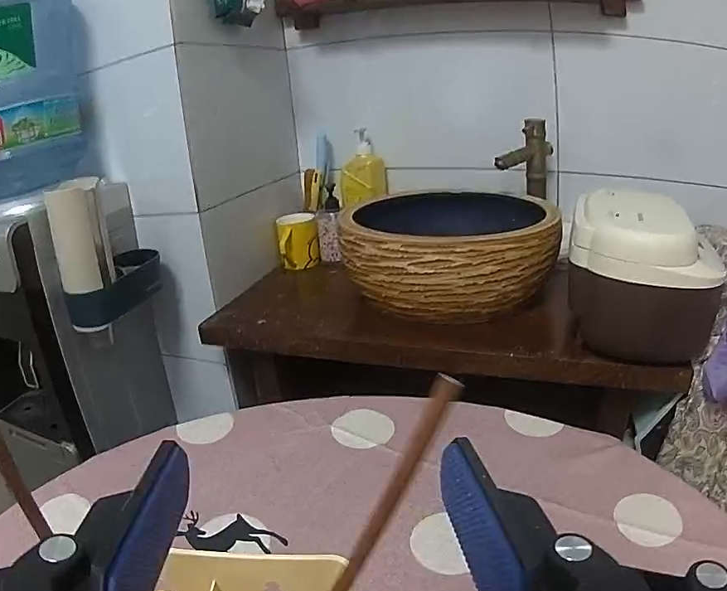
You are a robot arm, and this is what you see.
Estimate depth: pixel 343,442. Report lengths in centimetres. ~52.9 cm
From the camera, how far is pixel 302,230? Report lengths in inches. ~41.2 in
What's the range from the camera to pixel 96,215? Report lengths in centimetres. ~68.0 cm
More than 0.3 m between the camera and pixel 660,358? yes
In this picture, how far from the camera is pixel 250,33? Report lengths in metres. ~0.929 m
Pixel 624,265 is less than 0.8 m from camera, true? yes
